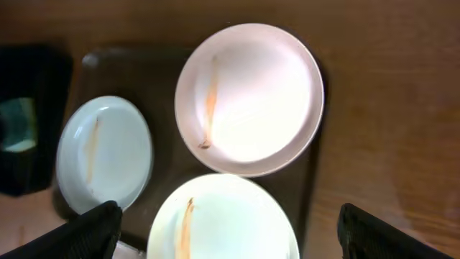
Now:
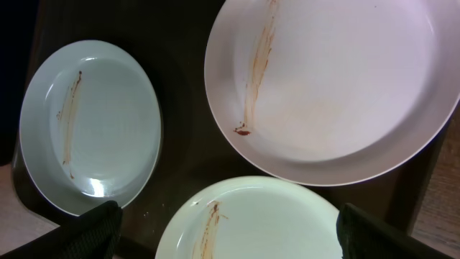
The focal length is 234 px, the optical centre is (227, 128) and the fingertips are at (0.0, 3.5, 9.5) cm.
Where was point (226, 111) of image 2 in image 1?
[192, 133]
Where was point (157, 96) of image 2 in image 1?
[148, 130]
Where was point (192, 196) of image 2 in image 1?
[173, 192]
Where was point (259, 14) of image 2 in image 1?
[208, 71]
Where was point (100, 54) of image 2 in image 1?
[112, 104]
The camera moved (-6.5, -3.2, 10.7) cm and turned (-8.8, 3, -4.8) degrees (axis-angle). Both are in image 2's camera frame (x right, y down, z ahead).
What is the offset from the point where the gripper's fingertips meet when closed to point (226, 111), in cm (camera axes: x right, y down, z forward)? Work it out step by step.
Match in image 1: (192, 133)
Lens distortion: small
Without the rotation = (192, 133) rotated by (8.8, -3, 4.8) degrees = (180, 93)
Shift in x = 180 - 226 = -46 px
Pixels from centre = 180 - 227 = -47 px
Depth = (focal length * move right - pixels from centre * move ahead) / shift = (234 * (-6.5) - (-47) * 10.7) / (-46) = (-1521 - (-502.9)) / (-46) = -1018.1 / (-46) = 22.1 cm
Right of the camera = (x - centre x) * depth / focal length = (226 - 227) * 22.1 / 234 = -0.1 cm
Down from the camera = (y - centre y) * depth / focal length = (111 - 128) * 22.1 / 234 = -1.6 cm
Offset = (right, down, depth) - fingertips = (-0.1, -1.6, 22.1) - (0.0, 3.5, 9.5) = (-0.1, -5.1, 12.6) cm
If I closed now, would that point be between the fingertips? no
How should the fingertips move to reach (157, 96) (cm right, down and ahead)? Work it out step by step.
Match in image 1: (148, 130)
Lens distortion: small
Without the rotation = (148, 130) rotated by (8.8, -3, 4.8) degrees = (135, 86)
Shift in x = 135 - 157 = -22 px
Pixels from centre = 135 - 227 = -92 px
Depth = (focal length * move right - pixels from centre * move ahead) / shift = (234 * (-6.5) - (-92) * 10.7) / (-22) = (-1521 - (-984.4)) / (-22) = -536.6 / (-22) = 24.4 cm
Right of the camera = (x - centre x) * depth / focal length = (157 - 227) * 24.4 / 234 = -7.3 cm
Down from the camera = (y - centre y) * depth / focal length = (96 - 128) * 24.4 / 234 = -3.3 cm
Offset = (right, down, depth) - fingertips = (-7.3, -3.3, 24.4) - (0.0, 3.5, 9.5) = (-7.3, -6.8, 14.9) cm
If I closed now, would that point be between the fingertips? no
